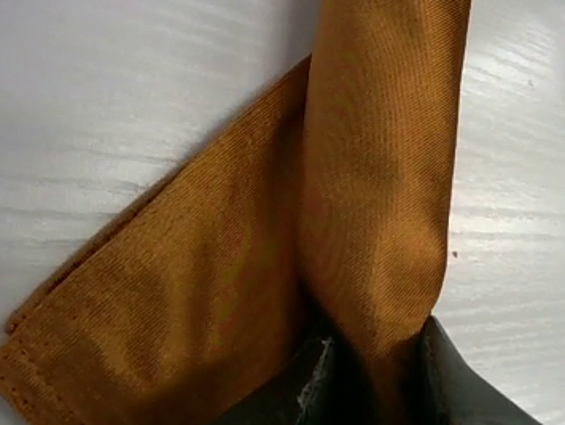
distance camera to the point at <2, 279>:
119 millimeters
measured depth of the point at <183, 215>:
137 millimeters
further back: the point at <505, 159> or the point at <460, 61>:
the point at <505, 159>
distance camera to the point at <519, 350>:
190 millimeters
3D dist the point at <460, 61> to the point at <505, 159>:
58 millimeters
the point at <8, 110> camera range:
123 millimeters
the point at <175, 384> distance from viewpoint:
133 millimeters
